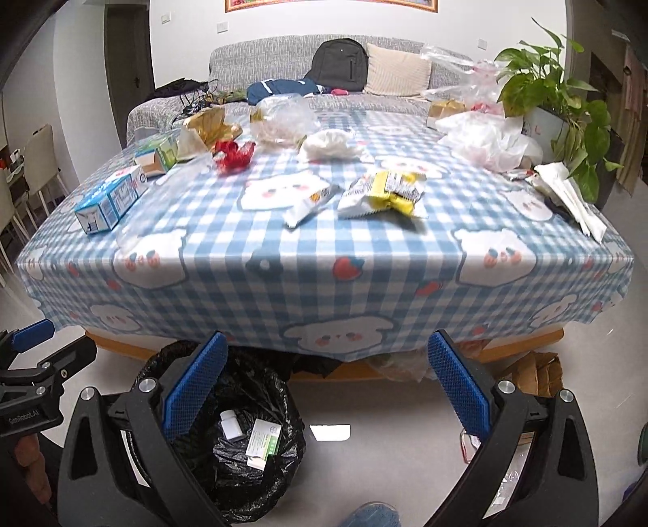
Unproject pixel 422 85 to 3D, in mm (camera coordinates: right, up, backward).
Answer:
(580, 1120, -1198)

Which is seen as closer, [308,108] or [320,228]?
[320,228]

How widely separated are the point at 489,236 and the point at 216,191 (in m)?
0.303

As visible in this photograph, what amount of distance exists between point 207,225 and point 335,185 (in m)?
0.142

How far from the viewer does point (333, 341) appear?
0.900 feet

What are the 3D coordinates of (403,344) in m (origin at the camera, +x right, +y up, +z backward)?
(0.091, -0.101, -0.293)

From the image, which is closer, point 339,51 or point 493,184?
point 493,184

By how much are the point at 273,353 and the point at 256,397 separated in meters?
0.124

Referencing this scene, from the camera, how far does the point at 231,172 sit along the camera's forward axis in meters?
0.301

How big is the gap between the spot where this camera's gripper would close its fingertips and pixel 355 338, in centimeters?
15.3

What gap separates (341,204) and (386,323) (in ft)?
0.423

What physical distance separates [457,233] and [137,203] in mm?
391

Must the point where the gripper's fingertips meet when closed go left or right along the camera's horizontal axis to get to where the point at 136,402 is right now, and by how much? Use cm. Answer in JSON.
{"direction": "left", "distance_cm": 6.2}

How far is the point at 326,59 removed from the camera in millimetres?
1158

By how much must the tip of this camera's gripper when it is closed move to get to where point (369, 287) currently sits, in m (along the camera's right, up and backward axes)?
(0.032, 0.017, -0.080)

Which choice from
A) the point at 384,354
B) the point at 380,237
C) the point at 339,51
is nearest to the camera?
the point at 380,237

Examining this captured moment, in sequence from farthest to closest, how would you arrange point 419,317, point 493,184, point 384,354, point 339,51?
point 339,51 > point 384,354 > point 493,184 > point 419,317

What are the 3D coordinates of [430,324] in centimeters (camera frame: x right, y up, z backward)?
(11.3, -6.8, -26.0)

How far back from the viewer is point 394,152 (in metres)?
0.355

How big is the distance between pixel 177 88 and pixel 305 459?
177.0 centimetres

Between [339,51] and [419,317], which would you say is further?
[339,51]

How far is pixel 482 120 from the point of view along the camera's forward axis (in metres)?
0.404

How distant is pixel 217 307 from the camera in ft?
0.758

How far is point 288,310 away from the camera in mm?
231

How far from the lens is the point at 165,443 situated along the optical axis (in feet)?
0.133

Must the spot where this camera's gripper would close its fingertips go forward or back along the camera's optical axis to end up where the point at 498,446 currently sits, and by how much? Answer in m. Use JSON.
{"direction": "back", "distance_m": 0.089}

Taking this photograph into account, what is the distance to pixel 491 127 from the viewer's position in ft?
1.082
